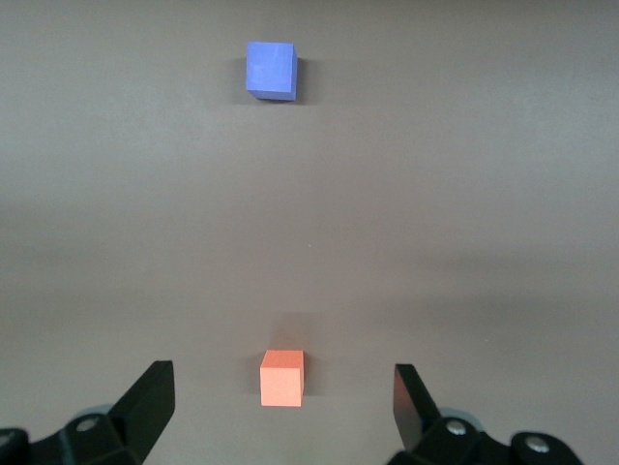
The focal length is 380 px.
Query: How wide must the gripper open to fit around the orange block, in m? Return JSON.
Result: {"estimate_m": 0.067}
